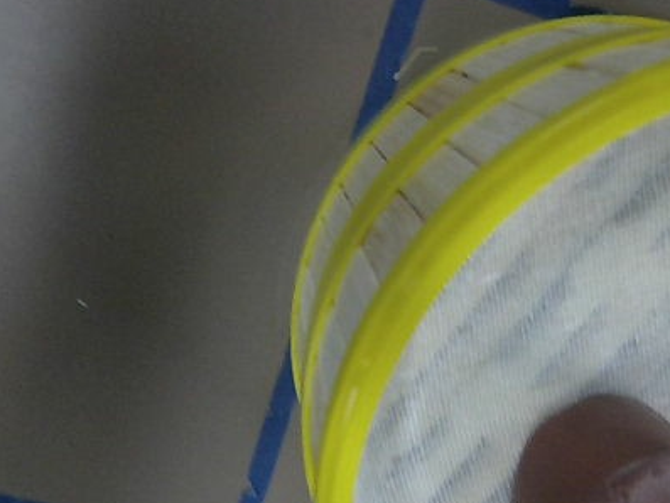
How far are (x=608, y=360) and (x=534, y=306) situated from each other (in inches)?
1.14

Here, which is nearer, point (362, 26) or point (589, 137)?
point (589, 137)

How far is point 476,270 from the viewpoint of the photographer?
20.0 centimetres

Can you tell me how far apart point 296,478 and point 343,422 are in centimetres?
15.4

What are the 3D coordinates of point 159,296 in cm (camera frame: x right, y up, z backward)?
(-6.4, -1.6, -28.8)

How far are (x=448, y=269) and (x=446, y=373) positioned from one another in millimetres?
54

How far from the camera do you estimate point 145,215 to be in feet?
0.91

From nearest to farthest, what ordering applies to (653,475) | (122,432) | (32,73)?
1. (653,475)
2. (32,73)
3. (122,432)

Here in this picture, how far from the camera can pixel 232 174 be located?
278 mm

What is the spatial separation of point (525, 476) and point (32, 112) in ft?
0.64

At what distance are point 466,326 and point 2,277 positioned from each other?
6.73 inches

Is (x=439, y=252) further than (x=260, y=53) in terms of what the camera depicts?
No

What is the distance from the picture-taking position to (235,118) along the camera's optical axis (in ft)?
0.89

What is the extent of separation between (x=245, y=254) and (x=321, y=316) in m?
0.08

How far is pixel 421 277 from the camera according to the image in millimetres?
166

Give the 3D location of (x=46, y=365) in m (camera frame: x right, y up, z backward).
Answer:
(-0.107, -0.042, -0.292)

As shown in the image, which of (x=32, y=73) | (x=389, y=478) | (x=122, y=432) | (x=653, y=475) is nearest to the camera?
(x=653, y=475)

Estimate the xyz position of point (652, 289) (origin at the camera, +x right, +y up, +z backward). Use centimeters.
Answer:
(8.6, -1.0, -21.0)

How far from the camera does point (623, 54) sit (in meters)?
0.18

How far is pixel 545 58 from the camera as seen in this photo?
0.701 feet

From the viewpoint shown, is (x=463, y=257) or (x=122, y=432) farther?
(x=122, y=432)

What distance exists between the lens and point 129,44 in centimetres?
26.1

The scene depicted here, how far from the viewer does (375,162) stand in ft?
0.81
